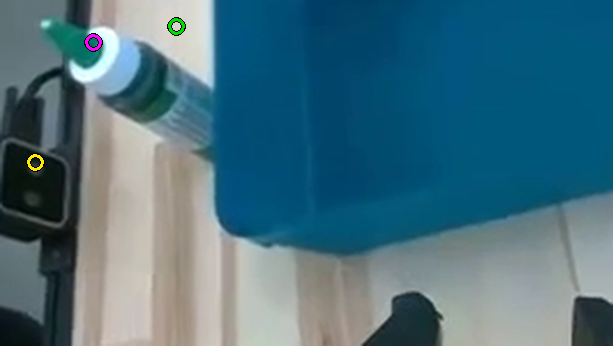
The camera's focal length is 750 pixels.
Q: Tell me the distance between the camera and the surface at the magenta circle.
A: 34.2 cm
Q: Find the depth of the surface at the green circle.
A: 47.4 cm
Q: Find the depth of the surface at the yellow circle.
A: 44.3 cm
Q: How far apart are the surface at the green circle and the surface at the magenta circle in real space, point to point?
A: 13.6 cm
